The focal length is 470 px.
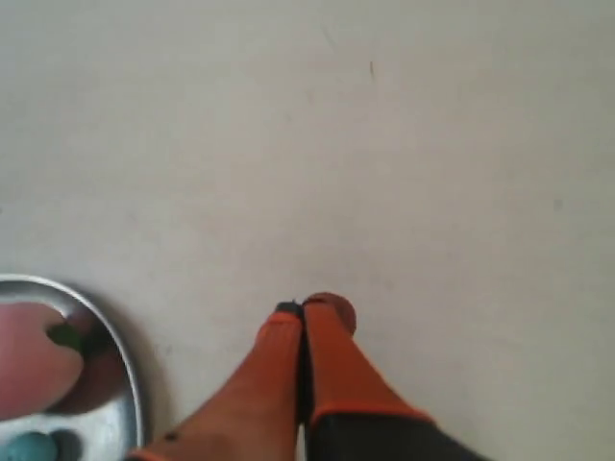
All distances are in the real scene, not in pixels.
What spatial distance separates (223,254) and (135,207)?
9.9cm

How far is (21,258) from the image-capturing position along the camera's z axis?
1.355ft

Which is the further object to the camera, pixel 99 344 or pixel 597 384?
pixel 99 344

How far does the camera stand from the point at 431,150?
36.9 centimetres

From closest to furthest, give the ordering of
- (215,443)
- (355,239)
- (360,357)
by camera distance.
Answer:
(215,443) → (360,357) → (355,239)

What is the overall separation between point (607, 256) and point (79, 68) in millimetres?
516

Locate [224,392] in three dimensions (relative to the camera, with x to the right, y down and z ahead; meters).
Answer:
(-0.013, 0.029, 0.076)

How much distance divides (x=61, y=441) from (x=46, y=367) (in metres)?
0.070

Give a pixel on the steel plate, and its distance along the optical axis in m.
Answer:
(121,365), 0.347 m

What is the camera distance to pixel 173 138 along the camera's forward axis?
1.432ft

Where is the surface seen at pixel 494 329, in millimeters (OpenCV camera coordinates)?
(119, 75, 302)

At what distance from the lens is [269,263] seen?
1.173ft

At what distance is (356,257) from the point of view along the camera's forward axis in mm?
344

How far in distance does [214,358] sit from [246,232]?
0.317ft

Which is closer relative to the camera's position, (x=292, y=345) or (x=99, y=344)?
(x=292, y=345)

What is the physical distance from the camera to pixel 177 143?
432mm

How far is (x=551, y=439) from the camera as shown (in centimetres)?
27.1

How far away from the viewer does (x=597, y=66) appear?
0.371m
